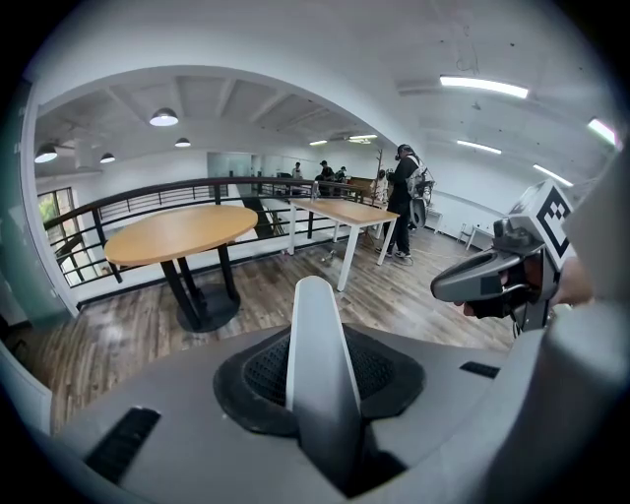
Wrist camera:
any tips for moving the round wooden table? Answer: clear the path, lift it with two people, keep it level
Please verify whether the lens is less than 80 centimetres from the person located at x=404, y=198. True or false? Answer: False.
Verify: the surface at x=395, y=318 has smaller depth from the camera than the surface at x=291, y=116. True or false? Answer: True.
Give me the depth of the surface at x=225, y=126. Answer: About 432 centimetres.
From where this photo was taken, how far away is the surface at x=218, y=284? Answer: About 129 centimetres.
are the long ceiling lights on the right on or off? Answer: They're switched on.
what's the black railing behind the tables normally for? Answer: stopping people falling over the edge
